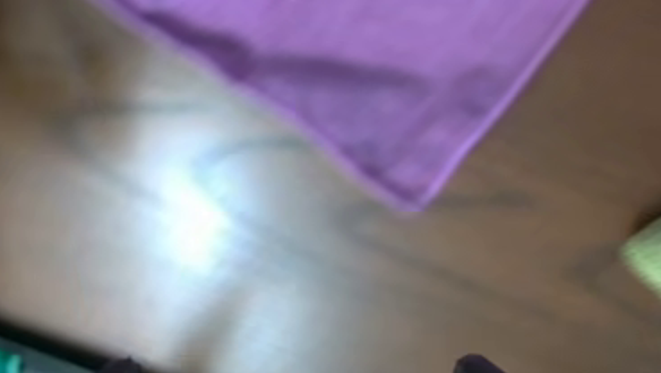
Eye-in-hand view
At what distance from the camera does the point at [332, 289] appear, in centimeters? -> about 37.3 cm
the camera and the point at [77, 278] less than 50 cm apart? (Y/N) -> Y
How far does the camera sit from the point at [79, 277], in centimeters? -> about 39.9 cm
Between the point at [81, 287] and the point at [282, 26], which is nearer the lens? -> the point at [282, 26]
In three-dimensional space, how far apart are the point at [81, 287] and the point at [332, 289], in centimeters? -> about 18.0 cm
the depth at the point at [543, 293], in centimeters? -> about 35.5 cm
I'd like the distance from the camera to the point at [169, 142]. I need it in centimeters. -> about 35.9 cm
